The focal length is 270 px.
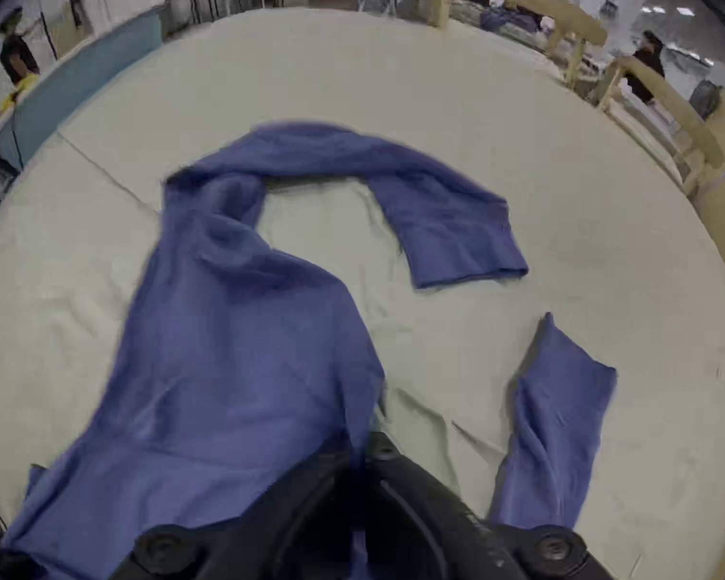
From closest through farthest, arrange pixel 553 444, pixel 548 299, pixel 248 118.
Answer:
pixel 553 444
pixel 548 299
pixel 248 118

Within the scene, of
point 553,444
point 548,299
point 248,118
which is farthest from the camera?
point 248,118

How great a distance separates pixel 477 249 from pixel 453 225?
0.065 ft

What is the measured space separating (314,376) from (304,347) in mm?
14

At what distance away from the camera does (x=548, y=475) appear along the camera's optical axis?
93mm

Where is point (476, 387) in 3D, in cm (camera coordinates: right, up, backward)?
(6.1, -5.1, -13.1)

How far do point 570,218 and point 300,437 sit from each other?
26.1 cm

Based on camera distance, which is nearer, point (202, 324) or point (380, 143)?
point (202, 324)

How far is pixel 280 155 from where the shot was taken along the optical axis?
0.507ft

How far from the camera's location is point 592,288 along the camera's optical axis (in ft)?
0.543

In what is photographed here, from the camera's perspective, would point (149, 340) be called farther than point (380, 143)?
No

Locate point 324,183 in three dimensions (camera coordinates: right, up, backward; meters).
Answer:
(-0.023, 0.066, -0.161)

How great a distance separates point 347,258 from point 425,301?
49mm

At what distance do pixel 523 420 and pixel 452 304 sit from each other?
75 mm

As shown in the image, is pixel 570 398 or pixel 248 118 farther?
pixel 248 118

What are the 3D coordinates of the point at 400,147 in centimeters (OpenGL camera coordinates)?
(2.4, 9.1, -15.8)

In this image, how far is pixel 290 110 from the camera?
8.27 inches

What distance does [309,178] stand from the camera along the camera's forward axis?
0.160 metres

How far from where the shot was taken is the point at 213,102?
220mm

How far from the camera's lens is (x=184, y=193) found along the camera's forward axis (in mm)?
149

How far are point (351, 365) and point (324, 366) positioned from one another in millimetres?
12

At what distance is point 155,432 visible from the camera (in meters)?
0.094

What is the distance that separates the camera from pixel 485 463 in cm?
11.5
